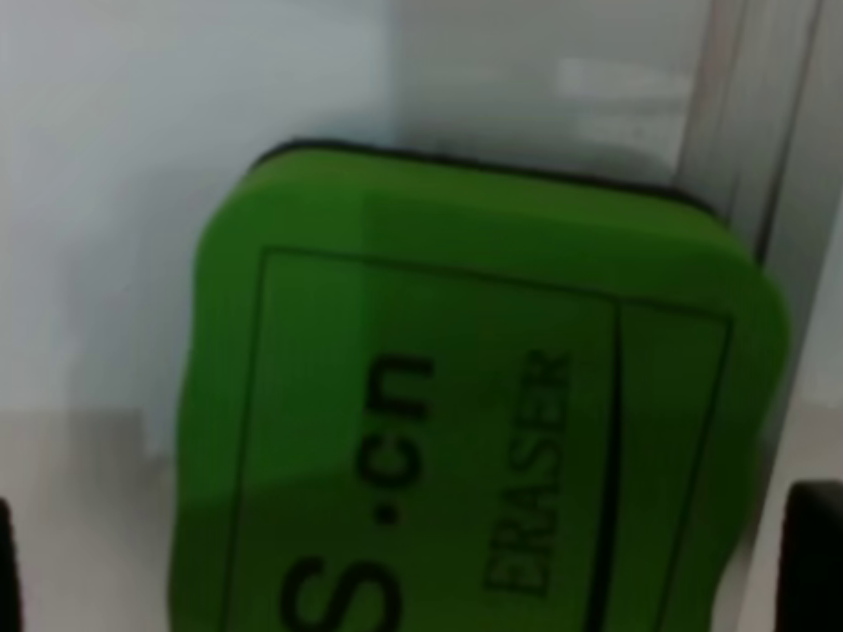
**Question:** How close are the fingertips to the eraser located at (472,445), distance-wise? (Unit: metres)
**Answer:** 0.014 m

